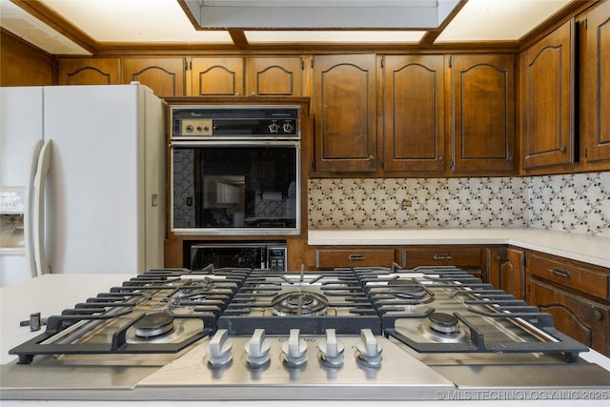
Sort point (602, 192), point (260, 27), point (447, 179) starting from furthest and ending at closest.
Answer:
point (447, 179), point (602, 192), point (260, 27)

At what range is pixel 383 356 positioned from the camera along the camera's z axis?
1.68ft

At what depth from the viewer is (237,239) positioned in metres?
2.12

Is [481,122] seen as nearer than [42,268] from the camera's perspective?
No

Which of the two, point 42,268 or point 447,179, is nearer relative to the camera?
point 42,268

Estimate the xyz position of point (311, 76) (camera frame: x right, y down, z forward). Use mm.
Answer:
(42, -856, 2404)

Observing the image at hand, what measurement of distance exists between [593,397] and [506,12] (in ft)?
7.32

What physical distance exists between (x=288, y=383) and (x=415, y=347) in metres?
0.20

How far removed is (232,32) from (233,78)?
1.07 ft

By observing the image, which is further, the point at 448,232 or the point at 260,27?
the point at 448,232

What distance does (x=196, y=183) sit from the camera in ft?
6.96

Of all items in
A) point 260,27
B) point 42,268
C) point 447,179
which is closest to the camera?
point 260,27

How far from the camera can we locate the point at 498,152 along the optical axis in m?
2.44

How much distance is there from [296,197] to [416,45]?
132 cm

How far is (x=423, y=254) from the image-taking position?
2137mm

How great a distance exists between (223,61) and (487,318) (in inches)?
89.9

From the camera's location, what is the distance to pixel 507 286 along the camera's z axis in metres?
2.11

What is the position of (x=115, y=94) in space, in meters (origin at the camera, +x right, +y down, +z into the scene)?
(-0.98, -0.56, 1.85)

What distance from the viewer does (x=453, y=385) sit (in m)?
0.44

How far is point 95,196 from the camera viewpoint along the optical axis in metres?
1.84

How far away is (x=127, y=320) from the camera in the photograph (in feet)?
2.20

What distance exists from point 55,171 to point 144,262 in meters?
0.64

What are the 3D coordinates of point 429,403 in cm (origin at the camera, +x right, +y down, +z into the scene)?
(15, 24, 43)
